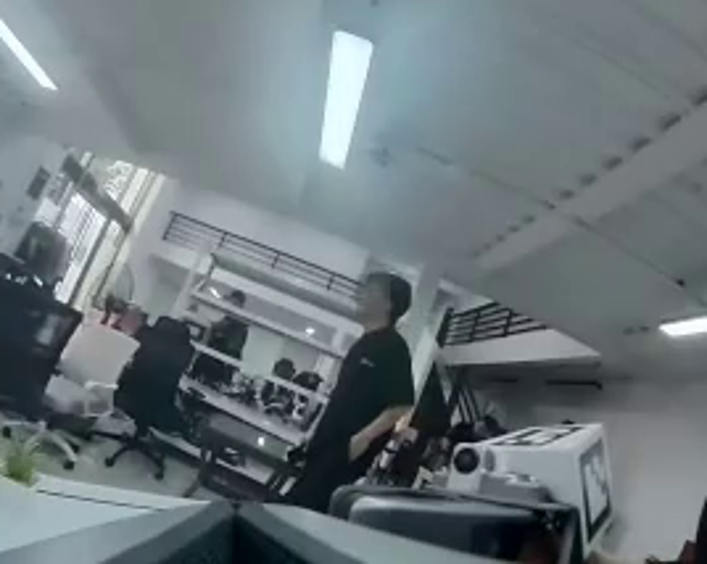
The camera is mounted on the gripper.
1. Quick one: the point at (93, 183) or the point at (531, 106), which is farther out from the camera?
The point at (93, 183).
2. Which sits further from the lens, the point at (505, 299) or the point at (275, 19)?
The point at (505, 299).
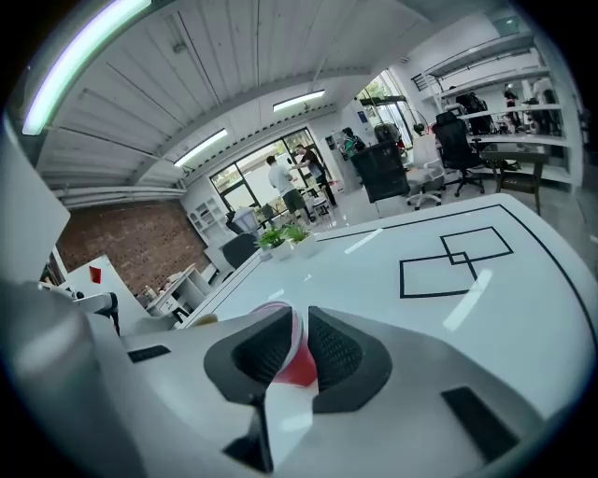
3. Quick one: the point at (295, 133) or the point at (377, 279), which is farther out from the camera?
The point at (295, 133).
4. Which sits further from the lens, the point at (194, 161) or the point at (341, 114)?
The point at (341, 114).
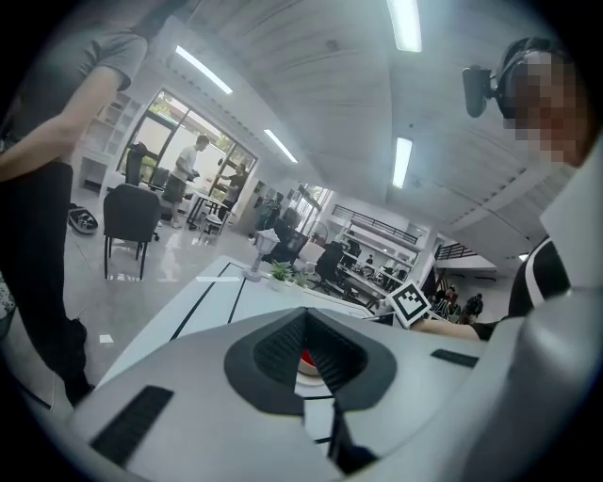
5. Quick one: the point at (224, 147) or the point at (252, 176), which is farther out from the camera?
The point at (252, 176).
